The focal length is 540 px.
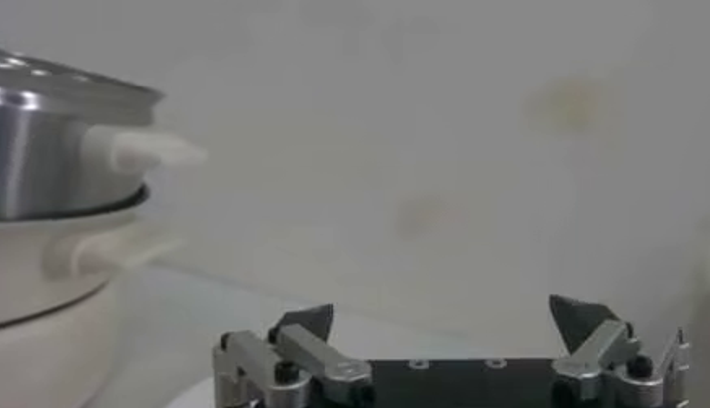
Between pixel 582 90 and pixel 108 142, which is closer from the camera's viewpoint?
pixel 108 142

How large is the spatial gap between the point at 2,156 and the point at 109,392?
216mm

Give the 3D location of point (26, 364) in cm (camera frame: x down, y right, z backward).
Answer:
(8.7, -17.6, -31.8)

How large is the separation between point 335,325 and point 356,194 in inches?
6.25

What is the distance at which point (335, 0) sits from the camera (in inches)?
25.41

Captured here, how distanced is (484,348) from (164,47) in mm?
542

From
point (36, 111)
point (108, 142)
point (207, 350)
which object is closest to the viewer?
point (36, 111)

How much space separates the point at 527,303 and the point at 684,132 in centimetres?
29.1

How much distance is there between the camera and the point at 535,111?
2.082 ft

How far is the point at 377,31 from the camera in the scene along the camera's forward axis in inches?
25.35

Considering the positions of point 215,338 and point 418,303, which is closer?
point 215,338

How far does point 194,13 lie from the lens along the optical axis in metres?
0.670

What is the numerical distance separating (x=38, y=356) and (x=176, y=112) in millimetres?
418

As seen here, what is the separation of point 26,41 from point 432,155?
0.516 meters

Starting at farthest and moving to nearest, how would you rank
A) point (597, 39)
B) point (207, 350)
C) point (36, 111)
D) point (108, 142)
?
point (597, 39) → point (207, 350) → point (108, 142) → point (36, 111)

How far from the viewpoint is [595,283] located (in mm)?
659

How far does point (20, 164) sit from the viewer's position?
28.2 centimetres

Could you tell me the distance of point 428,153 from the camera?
656 mm

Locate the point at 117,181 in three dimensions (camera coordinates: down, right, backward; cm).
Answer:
(-1.4, -14.0, -34.1)

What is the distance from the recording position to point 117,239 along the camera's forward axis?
325 millimetres

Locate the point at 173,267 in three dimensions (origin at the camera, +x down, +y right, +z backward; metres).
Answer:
(0.077, -0.220, -0.698)

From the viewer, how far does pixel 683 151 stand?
24.54 inches
